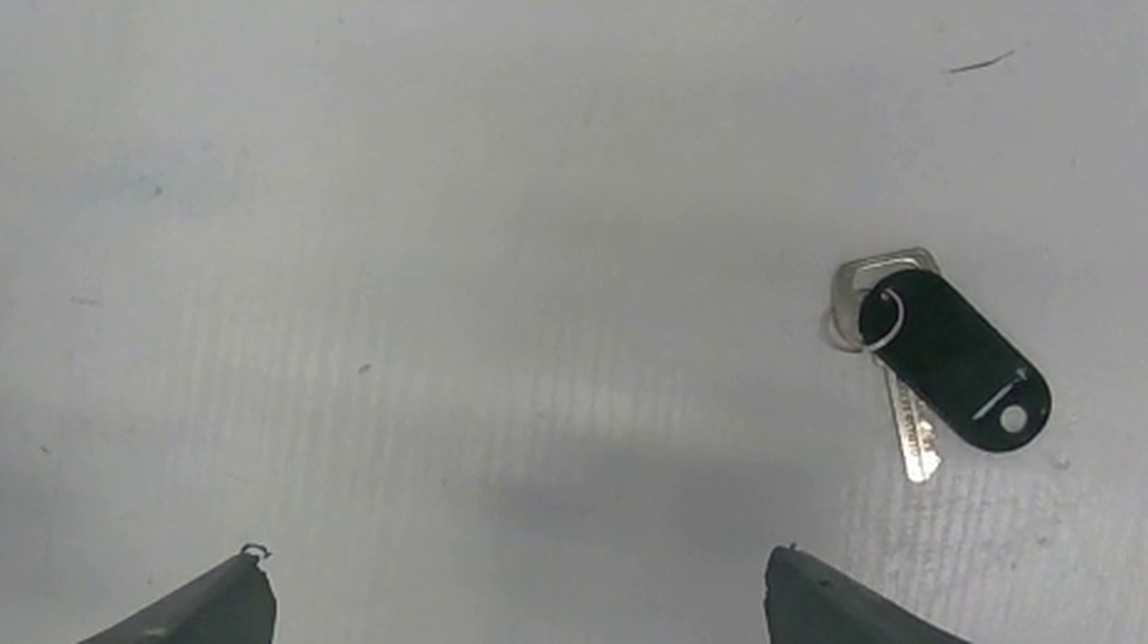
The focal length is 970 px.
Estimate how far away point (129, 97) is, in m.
0.261
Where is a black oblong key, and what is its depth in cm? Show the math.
Location: (981, 386)
Opposite edges: (878, 284), (1031, 437)
Size in the image = sqrt((1031 - 878)^2 + (437 - 284)^2) = 216 px
Physical size ≈ 4.8 cm
Distance from the camera = focal length * physical size / size in the image = 970 * 4.8 / 216 = 21.6 cm
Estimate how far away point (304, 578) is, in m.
0.252
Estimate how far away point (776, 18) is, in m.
0.224
